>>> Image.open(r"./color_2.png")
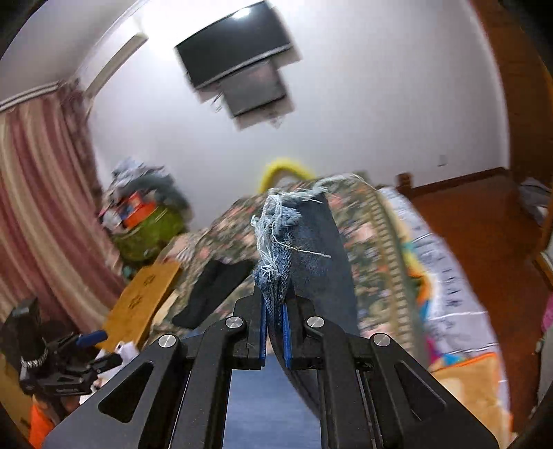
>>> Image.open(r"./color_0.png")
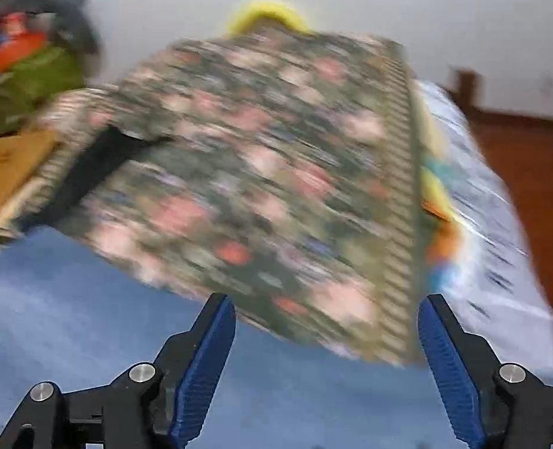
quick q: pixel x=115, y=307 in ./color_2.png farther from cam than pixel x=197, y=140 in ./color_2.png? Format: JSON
{"result": false}
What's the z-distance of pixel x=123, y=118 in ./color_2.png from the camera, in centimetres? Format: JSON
{"result_cm": 139}
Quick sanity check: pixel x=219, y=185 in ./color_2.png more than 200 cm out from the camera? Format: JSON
{"result": false}
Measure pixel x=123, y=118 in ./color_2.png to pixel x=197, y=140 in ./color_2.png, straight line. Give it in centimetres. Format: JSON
{"result_cm": 83}
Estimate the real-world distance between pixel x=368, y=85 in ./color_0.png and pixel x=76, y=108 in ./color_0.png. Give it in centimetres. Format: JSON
{"result_cm": 89}
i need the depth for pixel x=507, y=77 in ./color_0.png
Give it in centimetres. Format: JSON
{"result_cm": 131}
